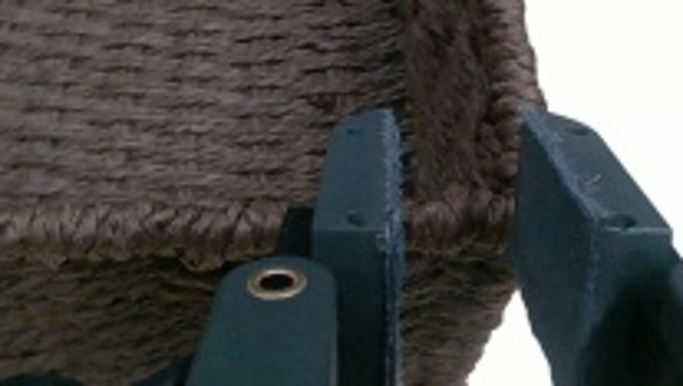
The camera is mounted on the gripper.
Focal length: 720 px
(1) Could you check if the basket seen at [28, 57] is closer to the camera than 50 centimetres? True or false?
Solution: True.
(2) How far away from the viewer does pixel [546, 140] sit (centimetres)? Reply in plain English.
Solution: The estimated depth of pixel [546, 140] from the camera is 9.3 centimetres.
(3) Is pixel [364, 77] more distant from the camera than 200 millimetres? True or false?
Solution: True.
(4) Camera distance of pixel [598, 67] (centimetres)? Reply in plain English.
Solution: Along the camera's viewing axis, pixel [598, 67] is 28.1 centimetres out.
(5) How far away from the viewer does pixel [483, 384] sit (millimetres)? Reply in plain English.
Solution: The distance between the lens and pixel [483, 384] is 225 millimetres.
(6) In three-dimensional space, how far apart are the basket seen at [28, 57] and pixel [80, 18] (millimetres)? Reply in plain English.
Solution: The distance separating the basket seen at [28, 57] and pixel [80, 18] is roughly 25 millimetres.
